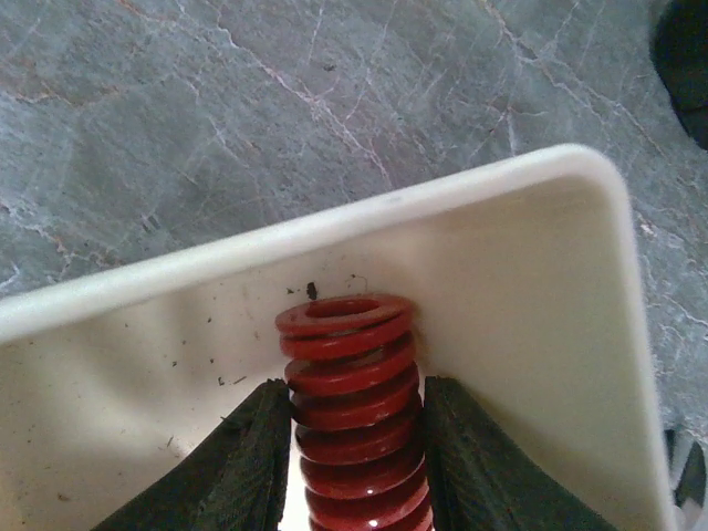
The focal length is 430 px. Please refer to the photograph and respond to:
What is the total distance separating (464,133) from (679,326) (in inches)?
4.38

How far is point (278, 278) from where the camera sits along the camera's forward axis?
108mm

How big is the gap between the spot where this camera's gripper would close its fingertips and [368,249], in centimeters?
4.4

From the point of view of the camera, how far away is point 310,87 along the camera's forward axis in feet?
0.357

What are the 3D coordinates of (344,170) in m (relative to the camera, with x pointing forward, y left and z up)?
(0.113, 0.004, 0.026)

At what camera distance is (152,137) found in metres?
0.098

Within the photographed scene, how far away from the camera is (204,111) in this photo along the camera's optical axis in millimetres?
102

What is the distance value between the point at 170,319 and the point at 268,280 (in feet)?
0.080

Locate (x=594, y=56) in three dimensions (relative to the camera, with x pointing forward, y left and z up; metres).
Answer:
(0.135, -0.074, 0.068)

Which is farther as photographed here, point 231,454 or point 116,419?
point 116,419

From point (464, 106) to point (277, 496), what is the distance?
10.8cm

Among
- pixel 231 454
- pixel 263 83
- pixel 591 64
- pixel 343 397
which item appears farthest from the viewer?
pixel 591 64

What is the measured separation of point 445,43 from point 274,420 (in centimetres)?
10.7

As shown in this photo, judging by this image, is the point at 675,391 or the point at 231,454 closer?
the point at 231,454

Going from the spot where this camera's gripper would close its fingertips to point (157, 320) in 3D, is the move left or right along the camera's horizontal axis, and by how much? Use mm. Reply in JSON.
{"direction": "left", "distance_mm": 48}

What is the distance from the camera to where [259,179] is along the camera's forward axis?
0.107 m

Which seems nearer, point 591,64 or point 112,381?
point 112,381

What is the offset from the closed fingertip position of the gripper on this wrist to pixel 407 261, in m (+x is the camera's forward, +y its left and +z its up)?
(0.022, -0.012, 0.036)

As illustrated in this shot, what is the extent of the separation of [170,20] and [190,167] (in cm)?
3.4

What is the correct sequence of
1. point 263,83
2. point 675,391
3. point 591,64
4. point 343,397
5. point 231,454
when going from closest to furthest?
point 231,454 < point 343,397 < point 263,83 < point 591,64 < point 675,391

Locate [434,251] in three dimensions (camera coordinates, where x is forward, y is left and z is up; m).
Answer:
(0.112, -0.019, 0.005)

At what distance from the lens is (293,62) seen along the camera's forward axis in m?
0.107

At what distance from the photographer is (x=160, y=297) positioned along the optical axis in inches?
3.92

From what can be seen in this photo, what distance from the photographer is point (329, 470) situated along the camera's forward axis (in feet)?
0.277

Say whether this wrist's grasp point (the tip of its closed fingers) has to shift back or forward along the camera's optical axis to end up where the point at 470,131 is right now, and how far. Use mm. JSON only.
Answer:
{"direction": "forward", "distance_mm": 28}

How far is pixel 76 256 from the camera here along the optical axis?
95mm

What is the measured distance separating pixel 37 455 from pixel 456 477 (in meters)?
0.093
